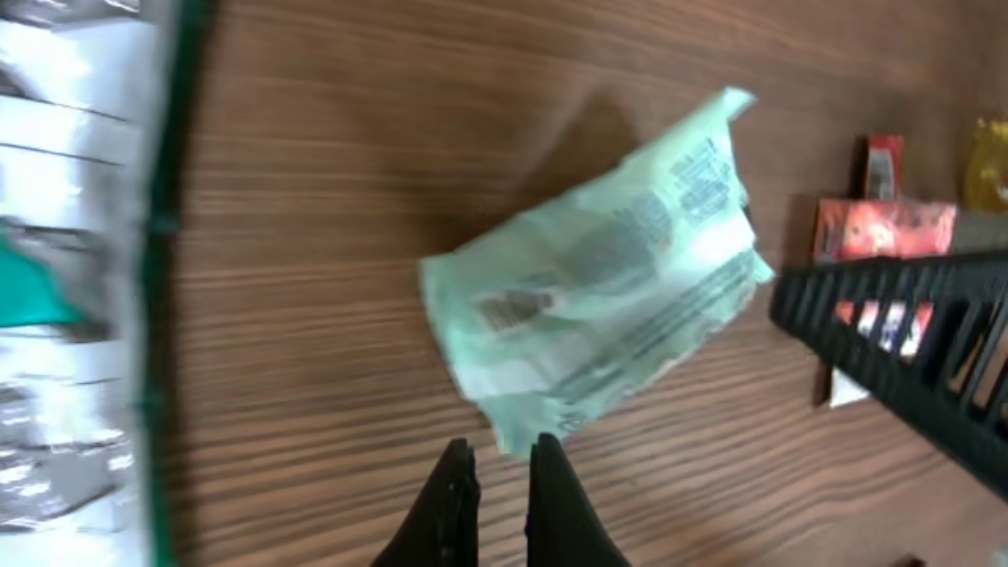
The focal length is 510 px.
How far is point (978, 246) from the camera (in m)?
0.33
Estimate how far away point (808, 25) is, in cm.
22.0
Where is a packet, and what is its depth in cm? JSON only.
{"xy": [607, 284], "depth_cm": 16.1}
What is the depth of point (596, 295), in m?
0.16
